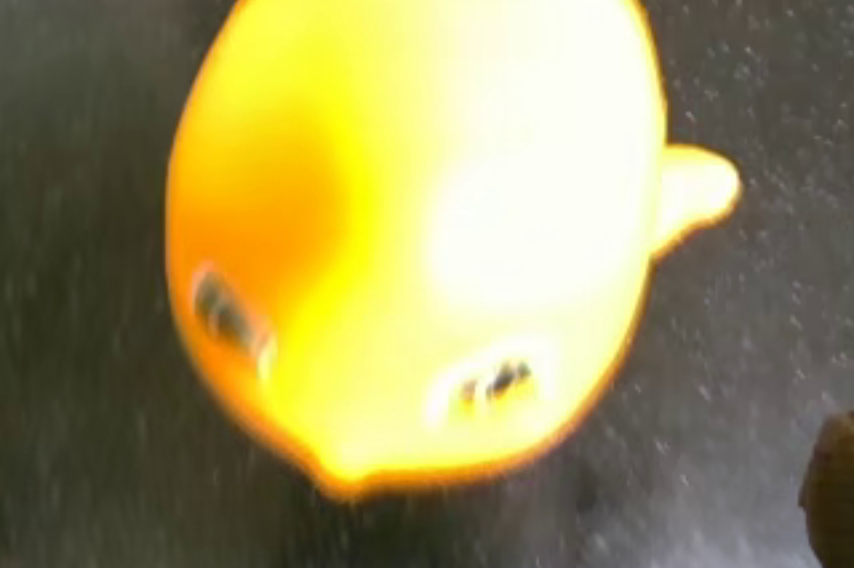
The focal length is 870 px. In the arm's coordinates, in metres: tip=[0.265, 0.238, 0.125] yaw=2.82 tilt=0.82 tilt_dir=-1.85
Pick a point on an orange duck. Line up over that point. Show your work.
Orange duck: pixel (417, 225)
Where the gripper would land: (394, 517)
Error right in the picture ≈ 0.009 m
Error up in the picture ≈ 0.026 m
Picture right, in the arm's axes = (cos(yaw), sin(yaw)) = (cos(2.82), sin(2.82)) = (-0.949, 0.316)
Picture up, in the arm's axes = (-sin(yaw), cos(yaw)) = (-0.316, -0.949)
Move = error right · picture right + error up · picture up = 0.009 · (-0.949, 0.316) + 0.026 · (-0.316, -0.949) = (-0.017, -0.022) m
New position = tip + move = (0.265, 0.238) + (-0.017, -0.022) = (0.248, 0.216) m
Distance to move = √((-0.017)² + (-0.022)²) = 0.028 m
Already lined up (within 0.02 m)? 0.028 ≥ 0.02, so no
